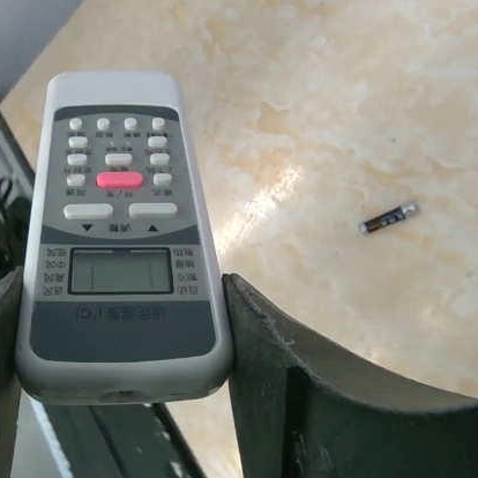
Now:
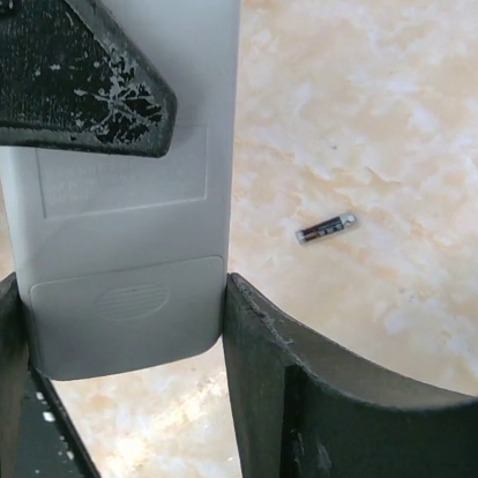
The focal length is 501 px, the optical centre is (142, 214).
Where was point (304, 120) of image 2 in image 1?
[362, 117]
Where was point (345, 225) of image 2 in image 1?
[407, 214]
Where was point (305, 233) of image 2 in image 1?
[367, 225]
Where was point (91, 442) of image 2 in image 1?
[184, 424]
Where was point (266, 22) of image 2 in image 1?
[320, 27]
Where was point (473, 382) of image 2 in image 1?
out of view
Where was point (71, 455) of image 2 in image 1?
[167, 435]
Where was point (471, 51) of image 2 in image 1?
out of view
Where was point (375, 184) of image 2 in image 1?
[437, 171]
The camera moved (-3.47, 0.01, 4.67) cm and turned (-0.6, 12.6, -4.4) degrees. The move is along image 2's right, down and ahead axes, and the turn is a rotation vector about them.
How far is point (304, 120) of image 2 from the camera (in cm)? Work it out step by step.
Same point in image 1: (362, 117)
Lens distortion: small
With the camera's turn undone = (362, 117) rotated by (0.6, -12.6, 4.4) degrees = (247, 130)
Disparity in x = 247 - 304 = -57 px
Pixels from centre = 247 - 142 = 105 px
Depth = (focal length * move right - pixels from centre * move ahead) / disparity = (501 * (-3.47) - 105 * 4.67) / (-57) = (-1738.47 - 490.35) / (-57) = -2228.82 / (-57) = 39.1 cm
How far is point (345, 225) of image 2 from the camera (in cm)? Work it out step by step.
Same point in image 1: (407, 214)
Lens distortion: small
With the camera's turn undone = (407, 214) rotated by (0.6, -12.6, 4.4) degrees = (278, 224)
Disparity in x = 278 - 345 = -67 px
Pixels from centre = 278 - 142 = 136 px
Depth = (focal length * move right - pixels from centre * move ahead) / disparity = (501 * (-3.47) - 136 * 4.67) / (-67) = (-1738.47 - 635.12) / (-67) = -2373.59 / (-67) = 35.4 cm
